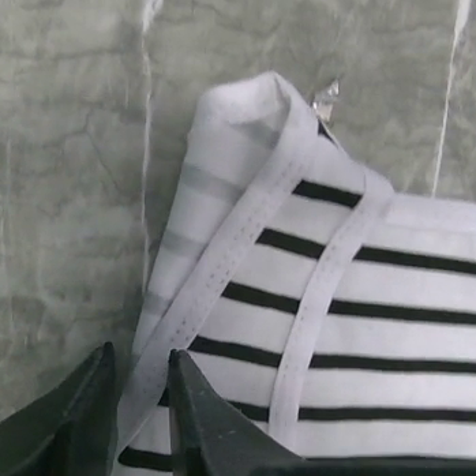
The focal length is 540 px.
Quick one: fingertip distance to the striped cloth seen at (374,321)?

84 mm

